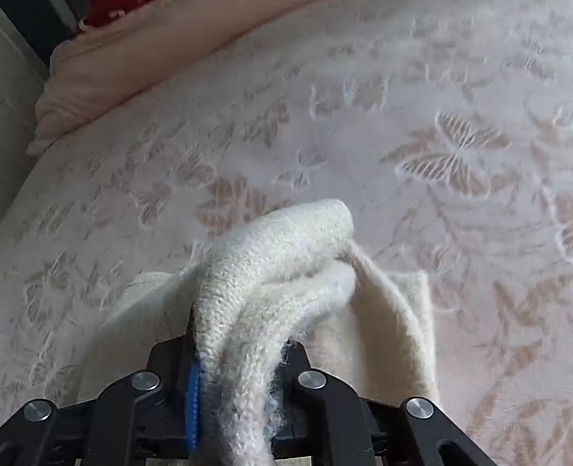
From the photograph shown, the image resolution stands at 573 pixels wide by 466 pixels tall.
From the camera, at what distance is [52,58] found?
3.828 ft

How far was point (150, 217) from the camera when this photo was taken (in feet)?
1.545

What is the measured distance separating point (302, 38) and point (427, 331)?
0.679 meters

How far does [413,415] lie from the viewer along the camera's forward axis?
67 mm

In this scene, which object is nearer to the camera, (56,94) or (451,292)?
(451,292)

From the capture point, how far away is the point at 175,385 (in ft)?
0.250

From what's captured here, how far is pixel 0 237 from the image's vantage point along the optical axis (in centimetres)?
67.5

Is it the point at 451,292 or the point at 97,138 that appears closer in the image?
the point at 451,292

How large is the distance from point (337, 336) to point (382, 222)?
130mm

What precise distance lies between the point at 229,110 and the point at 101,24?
987 mm

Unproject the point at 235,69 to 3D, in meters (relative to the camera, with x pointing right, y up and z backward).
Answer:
(-0.104, 0.361, -0.716)

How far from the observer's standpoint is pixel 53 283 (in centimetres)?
46.3

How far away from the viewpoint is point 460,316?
24.6cm

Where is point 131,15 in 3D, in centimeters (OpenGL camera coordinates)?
(-53.6, 80.5, -102.2)

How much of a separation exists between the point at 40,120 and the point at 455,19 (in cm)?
125.8

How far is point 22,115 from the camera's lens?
1.498m
